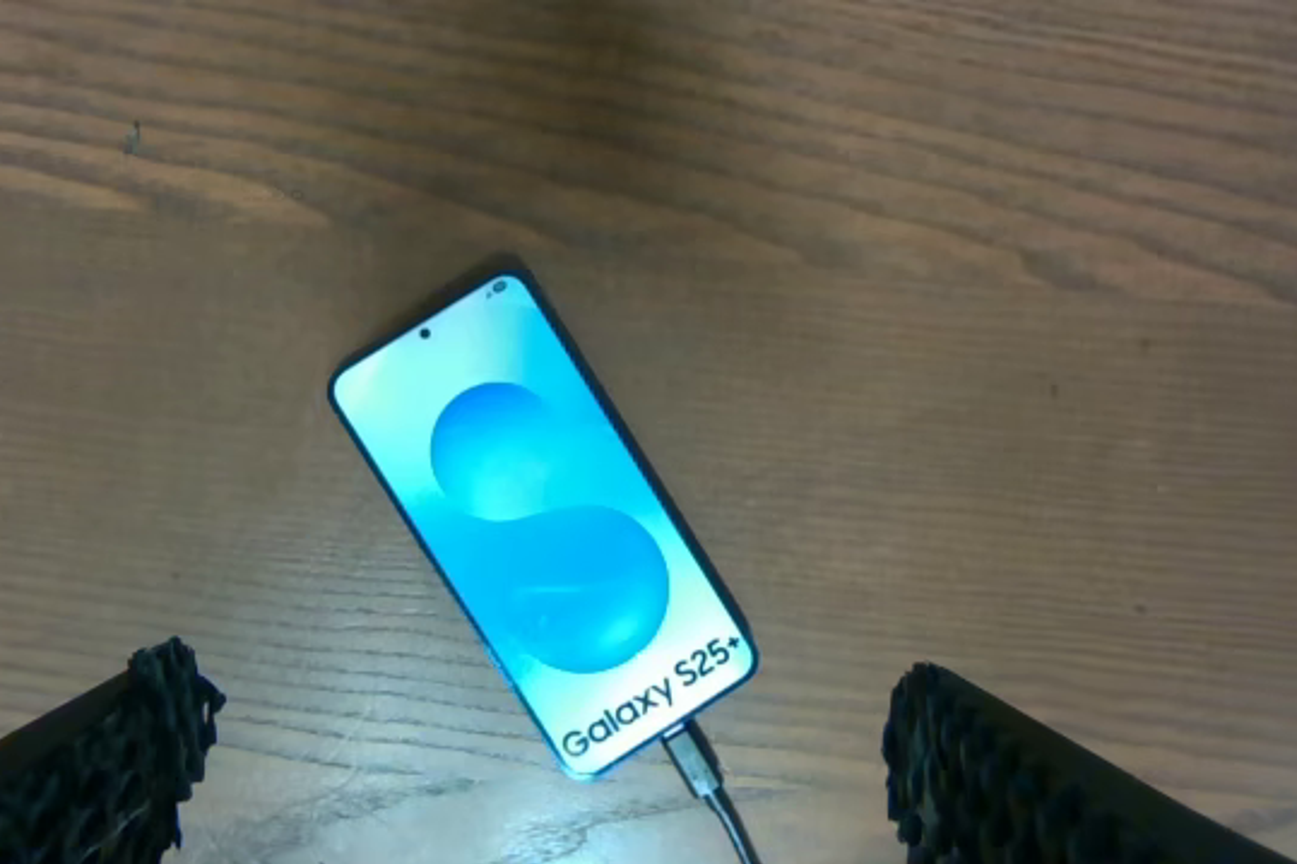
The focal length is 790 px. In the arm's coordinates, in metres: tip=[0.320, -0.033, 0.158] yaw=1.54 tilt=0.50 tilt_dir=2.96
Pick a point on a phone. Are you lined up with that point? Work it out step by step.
Phone: pixel (489, 434)
Spot straight below the gripper: (504, 558)
Offset right in the picture ~ -0.005 m
Offset up in the picture ~ 0.040 m
Picture right, in the arm's axes = (cos(yaw), sin(yaw)) = (cos(1.54), sin(1.54)) = (0.031, 1.000)
Picture up, in the arm's axes = (-sin(yaw), cos(yaw)) = (-1.000, 0.031)
Move = offset right * picture right + offset up * picture up = -0.005 * (0.031, 1.000) + 0.040 * (-1.000, 0.031) = (-0.040, -0.004) m
Target = tip + move = (0.320, -0.033) + (-0.040, -0.004) = (0.280, -0.037) m
Distance to move = sqrt((-0.040)**2 + (-0.004)**2) = 0.040 m
Lined up (within 0.02 m)? 0.040 >= 0.02, so no
